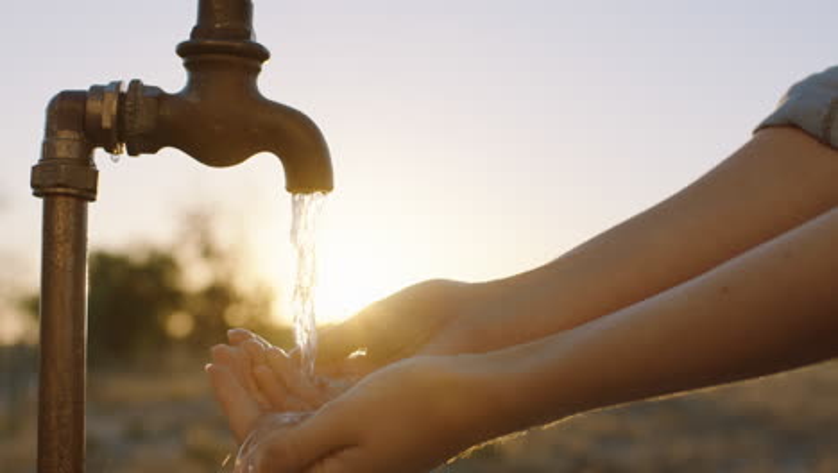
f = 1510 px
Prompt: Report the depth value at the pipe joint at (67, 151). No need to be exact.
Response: The pipe joint at (67, 151) sits about 71 cm away.

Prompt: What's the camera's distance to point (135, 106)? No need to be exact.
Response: 71 cm or so.

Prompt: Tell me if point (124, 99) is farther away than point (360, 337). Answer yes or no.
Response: no

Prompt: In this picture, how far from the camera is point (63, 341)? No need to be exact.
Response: 70 cm from the camera.

